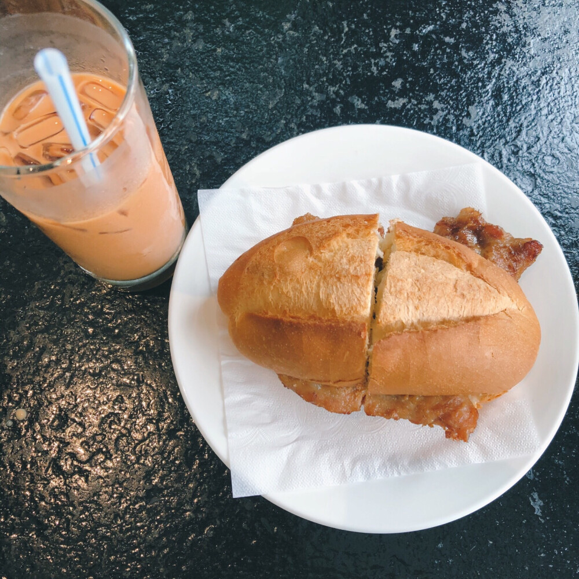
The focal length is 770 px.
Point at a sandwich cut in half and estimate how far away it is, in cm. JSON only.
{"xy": [381, 321], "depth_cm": 36.6}
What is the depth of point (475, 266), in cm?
37.8
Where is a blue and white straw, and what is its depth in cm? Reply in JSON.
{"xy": [64, 99], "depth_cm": 29.1}
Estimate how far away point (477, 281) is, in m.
0.373
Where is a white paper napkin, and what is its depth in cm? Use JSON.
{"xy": [302, 425], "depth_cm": 39.7}
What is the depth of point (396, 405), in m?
0.392
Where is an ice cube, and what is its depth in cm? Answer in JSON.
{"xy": [39, 130], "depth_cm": 35.8}
